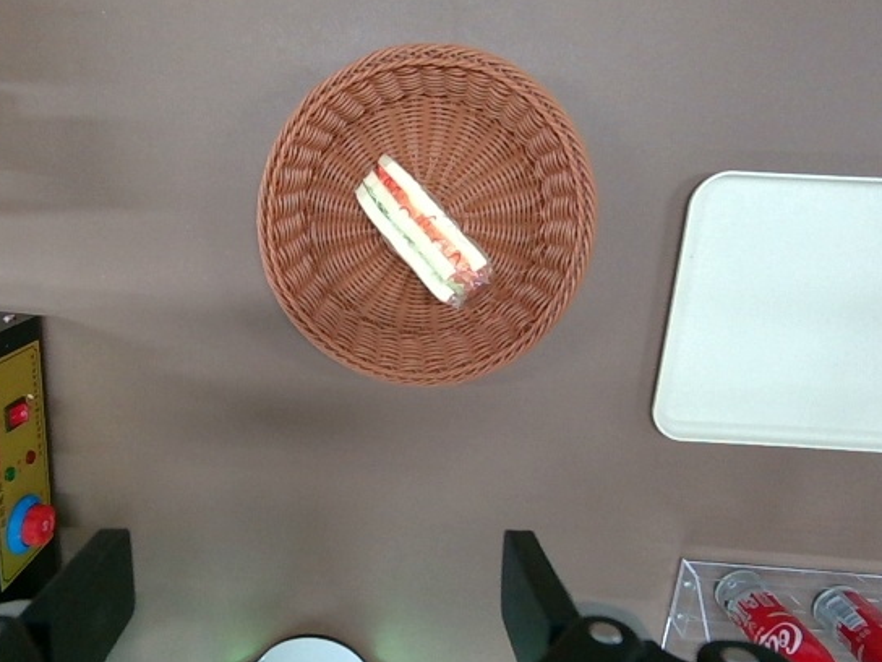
**Question:** What depth does the camera see the reddish-brown wicker basket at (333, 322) at? (in millimeters)
**Answer:** roughly 593 millimetres

**Question:** Does the direction the gripper faces take it within 8.2 millimetres of the reddish-brown wicker basket? Answer yes or no.
**Answer:** no

